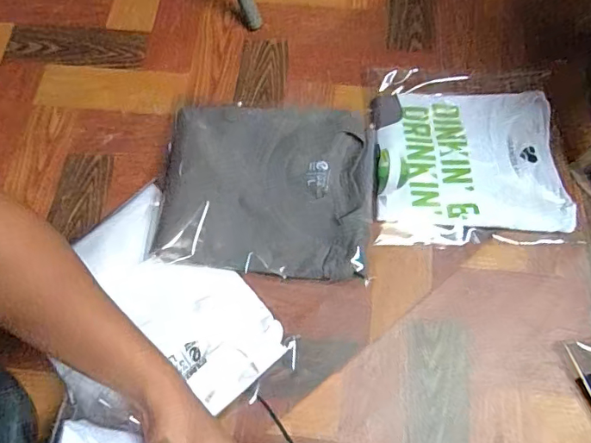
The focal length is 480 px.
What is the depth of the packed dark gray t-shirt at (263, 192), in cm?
59.7
